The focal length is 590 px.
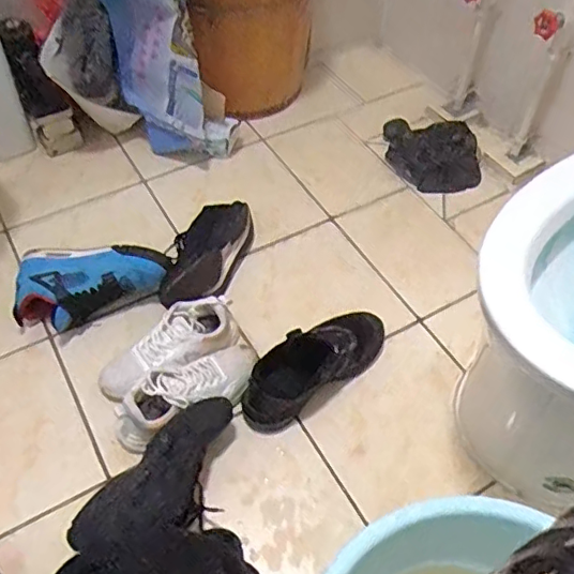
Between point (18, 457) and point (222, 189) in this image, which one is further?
point (222, 189)

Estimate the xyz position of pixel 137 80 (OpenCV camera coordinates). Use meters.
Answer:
(-0.321, -0.443, 1.275)

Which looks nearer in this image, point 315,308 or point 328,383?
point 328,383

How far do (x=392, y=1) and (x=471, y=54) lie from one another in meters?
0.28

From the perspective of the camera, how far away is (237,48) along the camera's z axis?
124.3cm

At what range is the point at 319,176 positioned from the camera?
1.34 metres

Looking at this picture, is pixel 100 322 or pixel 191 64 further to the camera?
pixel 191 64

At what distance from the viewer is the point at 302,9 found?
1345 millimetres

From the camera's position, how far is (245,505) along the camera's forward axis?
91.3cm

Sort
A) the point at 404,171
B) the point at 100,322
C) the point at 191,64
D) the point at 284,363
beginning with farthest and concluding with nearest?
the point at 404,171 → the point at 191,64 → the point at 100,322 → the point at 284,363

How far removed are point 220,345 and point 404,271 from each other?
0.40 metres

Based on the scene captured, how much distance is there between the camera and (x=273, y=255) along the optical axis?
1212mm

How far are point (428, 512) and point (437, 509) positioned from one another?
0.01m

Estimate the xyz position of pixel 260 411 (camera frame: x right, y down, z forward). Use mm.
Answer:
(-43, 203, 968)

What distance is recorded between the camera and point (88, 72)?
4.139ft

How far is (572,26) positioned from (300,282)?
0.69 metres

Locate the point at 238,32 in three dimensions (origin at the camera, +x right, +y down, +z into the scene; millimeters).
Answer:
(-100, -523, 1221)

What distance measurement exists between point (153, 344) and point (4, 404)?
0.30m

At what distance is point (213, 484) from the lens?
92.7 centimetres

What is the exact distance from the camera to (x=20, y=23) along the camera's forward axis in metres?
1.24

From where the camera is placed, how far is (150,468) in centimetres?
85.9

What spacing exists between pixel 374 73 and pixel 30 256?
0.94 metres

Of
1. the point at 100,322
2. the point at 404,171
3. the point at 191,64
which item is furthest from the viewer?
the point at 404,171
